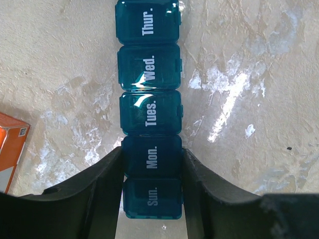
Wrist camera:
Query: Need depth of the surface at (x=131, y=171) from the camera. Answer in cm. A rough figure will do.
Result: Close to 13 centimetres.
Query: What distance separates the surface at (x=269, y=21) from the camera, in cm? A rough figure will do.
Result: Roughly 14 centimetres from the viewpoint.
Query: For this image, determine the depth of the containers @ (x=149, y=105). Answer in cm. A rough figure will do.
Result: Its depth is about 13 centimetres.
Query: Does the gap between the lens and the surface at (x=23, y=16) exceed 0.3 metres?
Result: no
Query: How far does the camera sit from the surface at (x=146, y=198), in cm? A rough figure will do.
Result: Roughly 13 centimetres.
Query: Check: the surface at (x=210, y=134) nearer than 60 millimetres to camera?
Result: no
